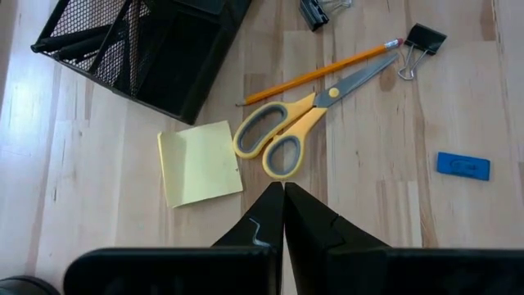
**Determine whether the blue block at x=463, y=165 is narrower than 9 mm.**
No.

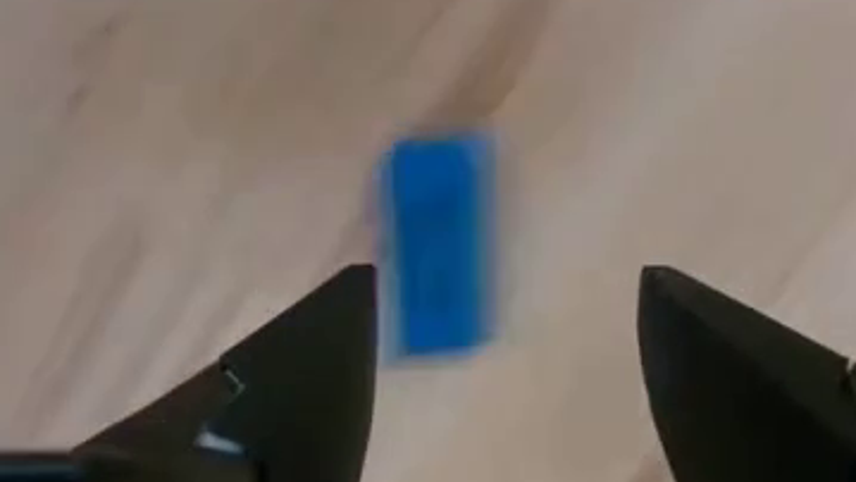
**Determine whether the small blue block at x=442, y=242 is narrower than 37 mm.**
Yes.

